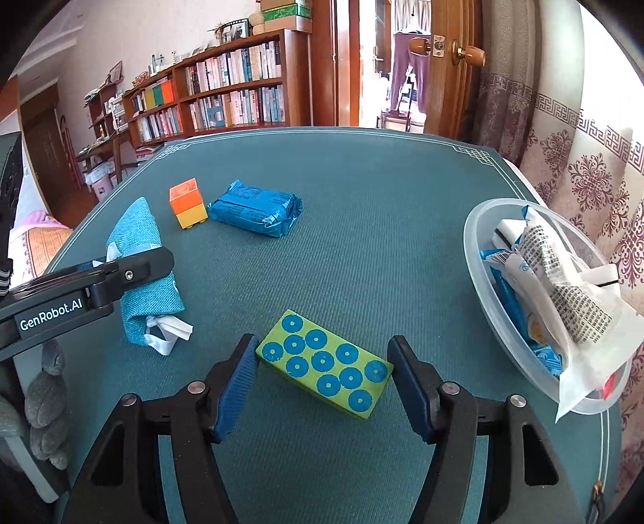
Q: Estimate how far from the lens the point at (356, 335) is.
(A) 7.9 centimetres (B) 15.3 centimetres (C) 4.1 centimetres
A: (B) 15.3 centimetres
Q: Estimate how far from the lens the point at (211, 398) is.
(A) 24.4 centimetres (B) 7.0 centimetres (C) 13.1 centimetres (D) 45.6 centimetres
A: (B) 7.0 centimetres
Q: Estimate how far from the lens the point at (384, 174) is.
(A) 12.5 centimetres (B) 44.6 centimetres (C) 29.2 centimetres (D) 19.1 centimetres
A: (C) 29.2 centimetres
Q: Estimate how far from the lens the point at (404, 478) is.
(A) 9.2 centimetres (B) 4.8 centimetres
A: (A) 9.2 centimetres
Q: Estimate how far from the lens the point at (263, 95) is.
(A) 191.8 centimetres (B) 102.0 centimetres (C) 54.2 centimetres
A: (B) 102.0 centimetres
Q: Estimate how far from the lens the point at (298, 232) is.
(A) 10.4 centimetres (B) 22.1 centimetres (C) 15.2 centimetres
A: (B) 22.1 centimetres
